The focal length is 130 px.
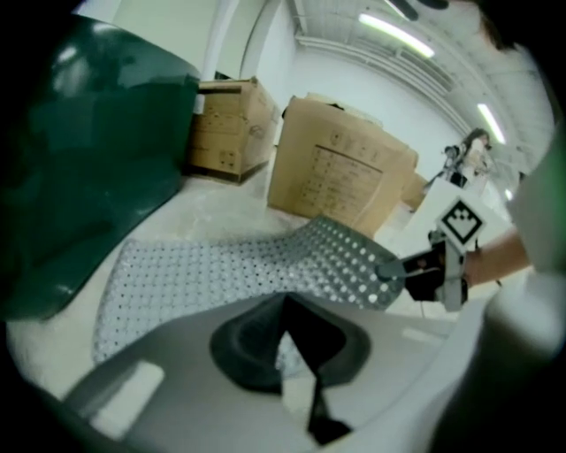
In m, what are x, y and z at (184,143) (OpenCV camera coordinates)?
(-0.413, -0.346, 0.422)

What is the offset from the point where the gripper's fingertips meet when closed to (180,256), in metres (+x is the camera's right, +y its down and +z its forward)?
(-0.284, 0.024, 0.191)

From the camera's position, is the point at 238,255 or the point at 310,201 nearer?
the point at 238,255

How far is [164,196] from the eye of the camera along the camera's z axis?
1.363 ft

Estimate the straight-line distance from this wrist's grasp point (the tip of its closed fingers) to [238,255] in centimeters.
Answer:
28.4

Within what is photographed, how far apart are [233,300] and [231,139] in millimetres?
679

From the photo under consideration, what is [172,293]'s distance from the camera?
22.4 cm

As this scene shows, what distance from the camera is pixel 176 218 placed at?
40.4cm

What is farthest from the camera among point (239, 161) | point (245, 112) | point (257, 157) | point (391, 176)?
point (257, 157)

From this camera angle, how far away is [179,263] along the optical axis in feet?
0.93

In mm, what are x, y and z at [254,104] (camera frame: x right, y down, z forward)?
(-139, -567, 480)

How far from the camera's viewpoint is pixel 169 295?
218 millimetres

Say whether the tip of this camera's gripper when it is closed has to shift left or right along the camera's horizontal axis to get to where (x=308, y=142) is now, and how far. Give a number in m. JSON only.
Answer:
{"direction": "right", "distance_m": 0.076}

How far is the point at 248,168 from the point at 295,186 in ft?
1.31

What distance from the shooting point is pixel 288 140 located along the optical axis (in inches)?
16.68

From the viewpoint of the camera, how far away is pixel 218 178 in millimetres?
694

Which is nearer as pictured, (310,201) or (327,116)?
(327,116)

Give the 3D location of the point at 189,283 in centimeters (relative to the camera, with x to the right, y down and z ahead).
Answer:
(-21.7, 12.9, 25.5)

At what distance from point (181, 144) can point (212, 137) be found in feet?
0.66

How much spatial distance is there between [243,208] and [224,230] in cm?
16.1

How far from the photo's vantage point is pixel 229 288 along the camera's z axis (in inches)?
10.93

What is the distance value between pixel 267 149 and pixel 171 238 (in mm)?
970

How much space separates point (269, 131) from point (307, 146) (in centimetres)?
62.0

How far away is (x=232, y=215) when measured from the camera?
49.4 centimetres

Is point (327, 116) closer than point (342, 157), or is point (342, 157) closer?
point (327, 116)

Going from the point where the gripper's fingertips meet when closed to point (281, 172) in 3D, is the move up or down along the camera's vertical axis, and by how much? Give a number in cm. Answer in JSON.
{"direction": "up", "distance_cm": 26.9}

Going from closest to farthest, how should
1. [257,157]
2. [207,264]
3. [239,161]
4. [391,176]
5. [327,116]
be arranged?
[207,264]
[327,116]
[391,176]
[239,161]
[257,157]
